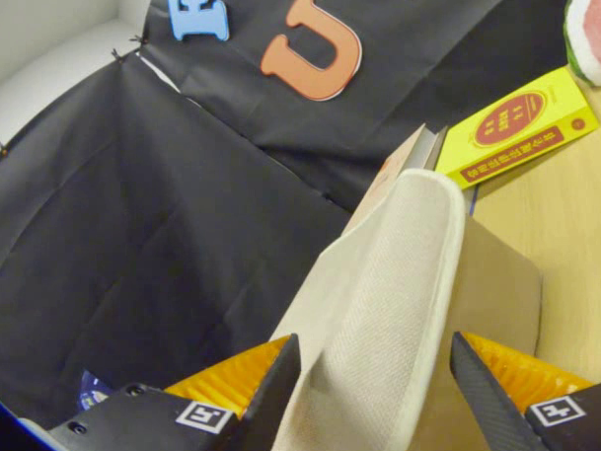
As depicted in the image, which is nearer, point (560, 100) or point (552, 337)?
point (552, 337)

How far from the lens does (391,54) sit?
0.67m

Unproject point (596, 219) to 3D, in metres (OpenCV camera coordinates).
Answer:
(0.259, 0.003, 0.192)

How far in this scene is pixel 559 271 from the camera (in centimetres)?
20.5

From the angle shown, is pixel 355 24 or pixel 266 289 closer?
pixel 355 24

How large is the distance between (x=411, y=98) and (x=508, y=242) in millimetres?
604

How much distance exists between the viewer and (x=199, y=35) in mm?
951

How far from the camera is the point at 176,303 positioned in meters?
0.94

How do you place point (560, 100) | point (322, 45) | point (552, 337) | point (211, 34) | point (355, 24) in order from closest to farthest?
point (552, 337), point (560, 100), point (355, 24), point (322, 45), point (211, 34)

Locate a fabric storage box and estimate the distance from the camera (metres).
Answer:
(373, 328), 0.130 metres

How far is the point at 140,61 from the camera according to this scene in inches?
44.58

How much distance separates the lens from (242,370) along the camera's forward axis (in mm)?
116

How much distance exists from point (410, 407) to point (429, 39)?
31.65 inches

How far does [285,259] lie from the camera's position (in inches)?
42.41

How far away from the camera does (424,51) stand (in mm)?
618

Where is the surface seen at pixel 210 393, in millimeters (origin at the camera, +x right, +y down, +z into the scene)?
(-37, 70, 97)

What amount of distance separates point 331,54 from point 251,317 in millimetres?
943

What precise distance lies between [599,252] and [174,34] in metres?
1.47
